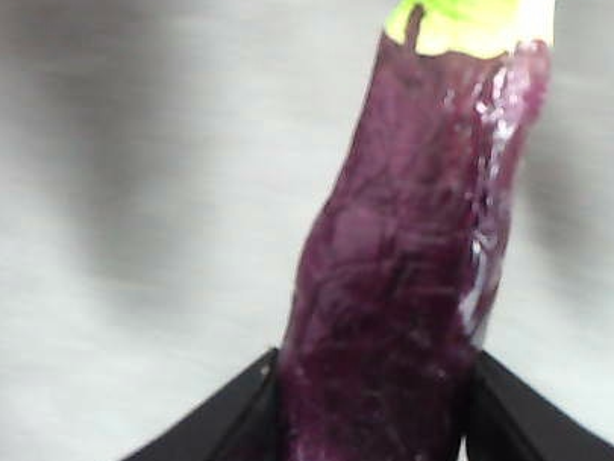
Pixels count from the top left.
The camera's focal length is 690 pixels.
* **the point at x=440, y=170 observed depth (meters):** 0.10
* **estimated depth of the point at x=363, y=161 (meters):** 0.10
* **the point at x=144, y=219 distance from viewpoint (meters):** 0.28
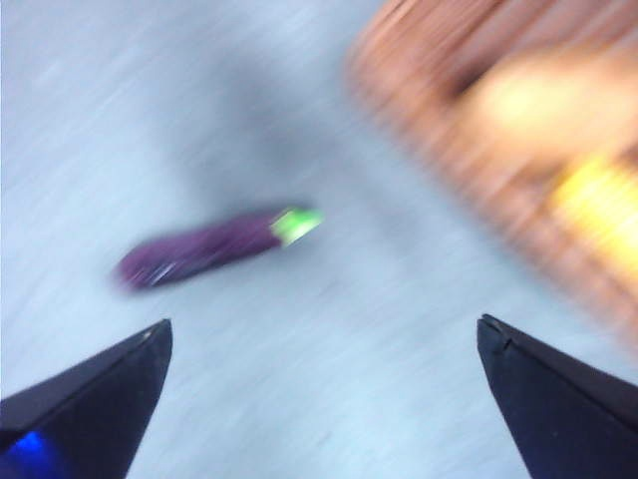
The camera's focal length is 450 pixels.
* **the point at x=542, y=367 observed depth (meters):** 0.10
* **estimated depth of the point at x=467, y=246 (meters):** 0.40
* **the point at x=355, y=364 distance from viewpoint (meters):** 0.38
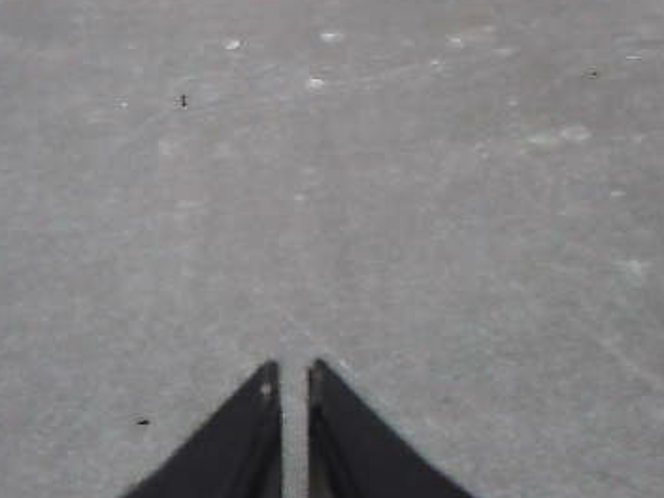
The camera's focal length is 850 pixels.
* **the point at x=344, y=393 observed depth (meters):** 0.12
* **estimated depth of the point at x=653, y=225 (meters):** 0.37
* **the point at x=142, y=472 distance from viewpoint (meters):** 0.27
